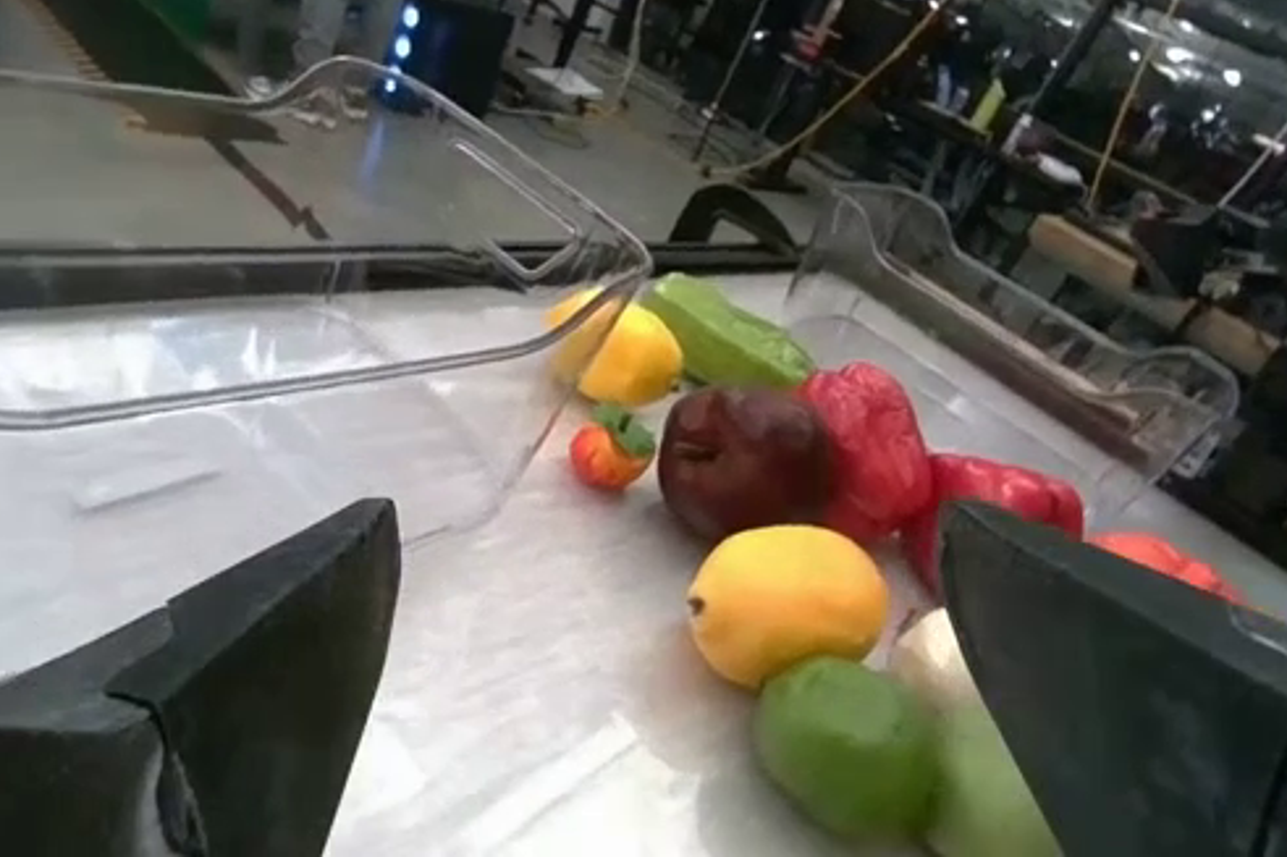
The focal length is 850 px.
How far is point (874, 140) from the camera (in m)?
4.452
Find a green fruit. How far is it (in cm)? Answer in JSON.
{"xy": [847, 735], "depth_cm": 24.3}
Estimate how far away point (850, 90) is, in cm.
420.1
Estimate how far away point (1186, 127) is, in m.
3.822
